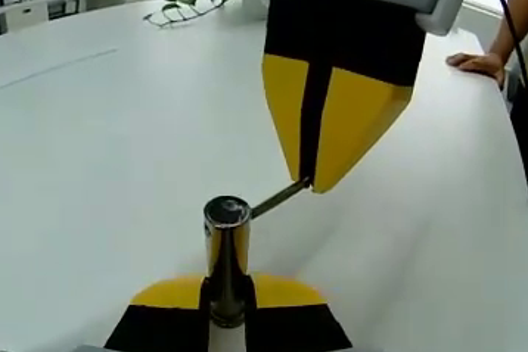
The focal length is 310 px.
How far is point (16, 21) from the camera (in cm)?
212.0
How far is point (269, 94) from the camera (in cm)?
11.0
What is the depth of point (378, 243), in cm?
14.9
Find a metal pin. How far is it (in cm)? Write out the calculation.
Location: (227, 215)
Edge pixels: (208, 262), (247, 262)
Size in pixels = 247 - 208 = 39 px
Physical size ≈ 1.2 cm
Depth = focal length * physical size / size in pixels = 310 * 1.2 / 39 = 9.5 cm
